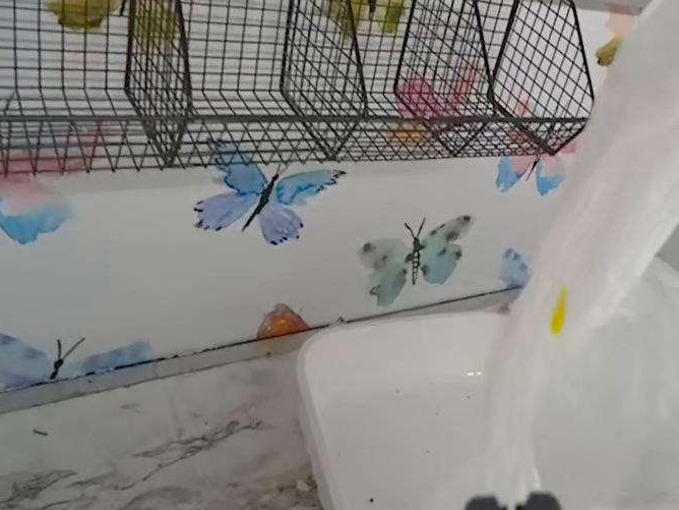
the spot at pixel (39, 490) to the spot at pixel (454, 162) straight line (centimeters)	45
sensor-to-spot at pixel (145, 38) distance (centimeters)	54
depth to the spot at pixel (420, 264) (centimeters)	82
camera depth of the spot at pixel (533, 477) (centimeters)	11
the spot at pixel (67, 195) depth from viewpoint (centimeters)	61
